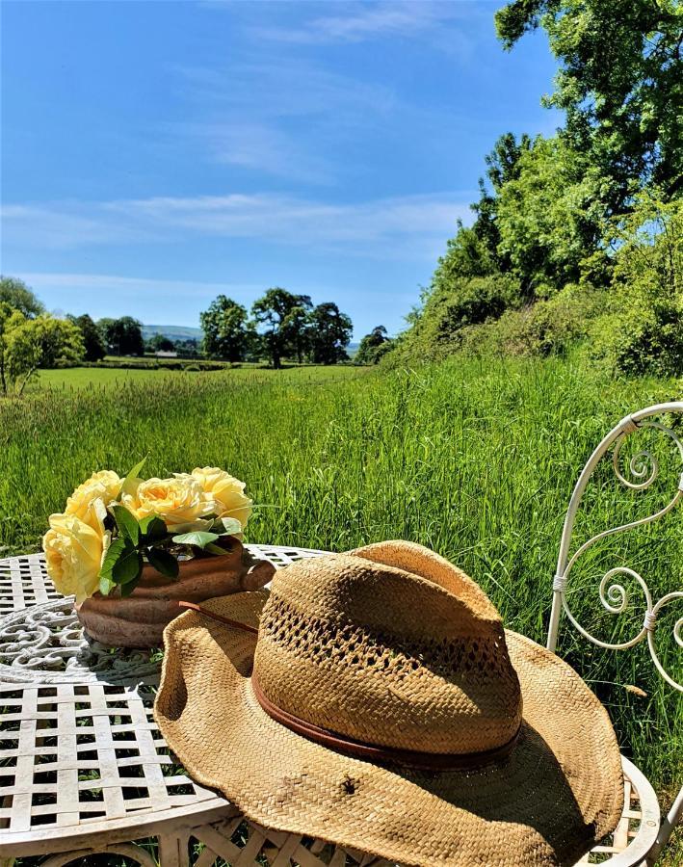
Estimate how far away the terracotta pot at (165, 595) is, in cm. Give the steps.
Opposite edges: (92, 638), (248, 554)
Real span: about 35.4 cm
Apparent span = sqrt((248 - 92)^2 + (638 - 554)^2) = 177 px
Focal length: about 700 px
Distance = focal length * real span / apparent span = 700 * 35.4 / 177 = 140.0 cm
